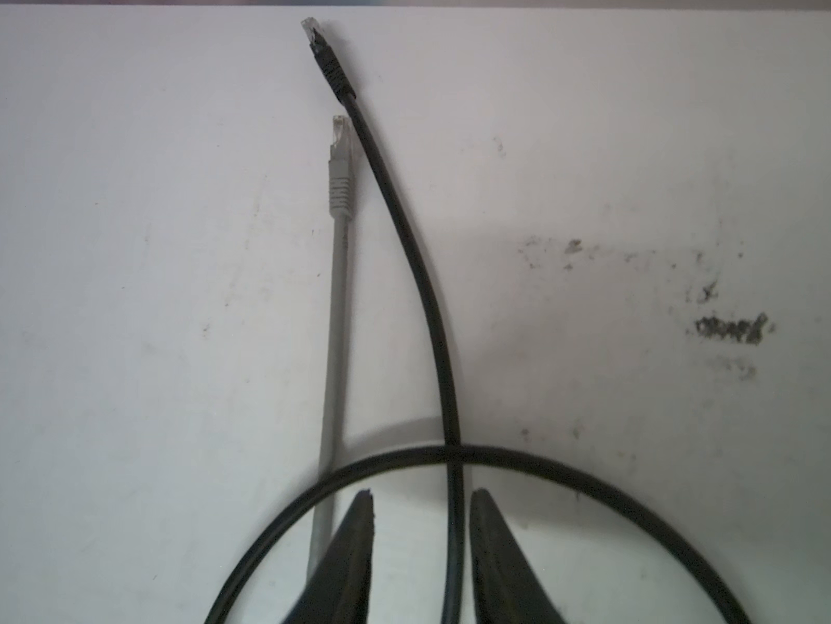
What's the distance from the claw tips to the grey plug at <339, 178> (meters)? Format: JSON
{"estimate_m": 0.126}
